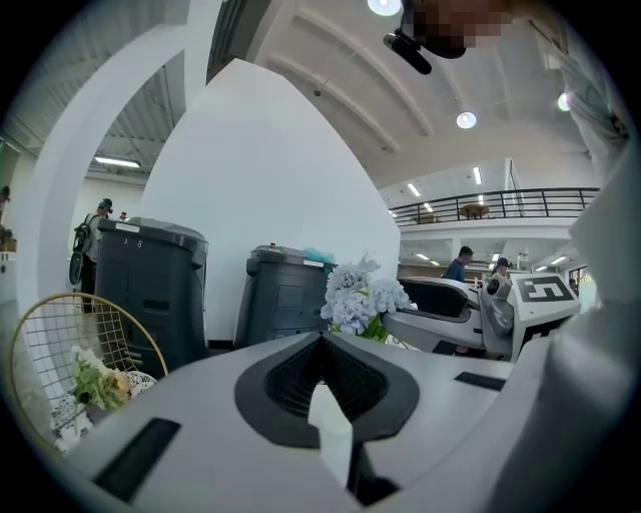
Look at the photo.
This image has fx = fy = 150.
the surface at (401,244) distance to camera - 6.76 m
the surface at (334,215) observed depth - 2.05 m
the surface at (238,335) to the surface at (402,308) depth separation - 0.73 m
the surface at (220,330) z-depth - 1.27 m
